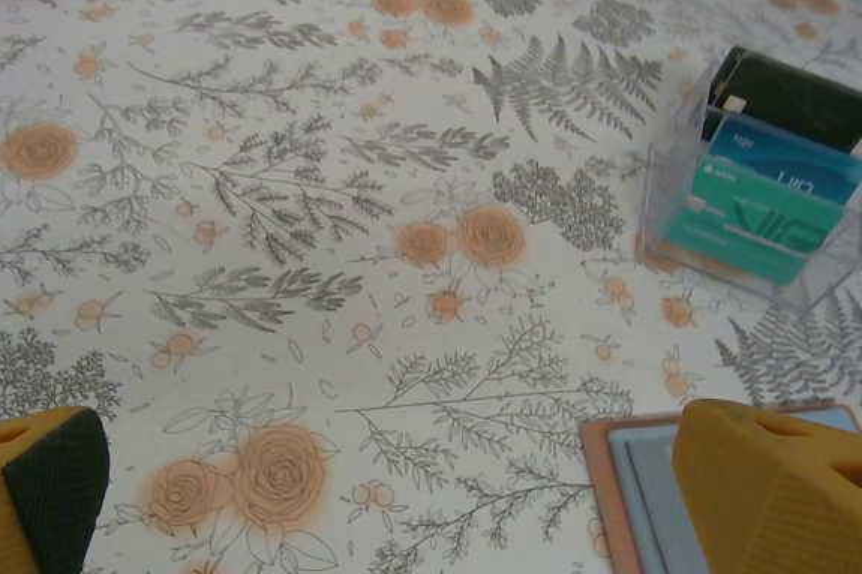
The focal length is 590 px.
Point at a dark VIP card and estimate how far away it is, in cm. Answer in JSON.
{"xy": [757, 86], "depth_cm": 34.9}
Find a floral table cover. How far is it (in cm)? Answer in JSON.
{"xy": [273, 165], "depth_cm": 34.8}
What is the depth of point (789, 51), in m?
0.484
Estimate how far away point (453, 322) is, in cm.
31.6
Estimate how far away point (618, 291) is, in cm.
34.2
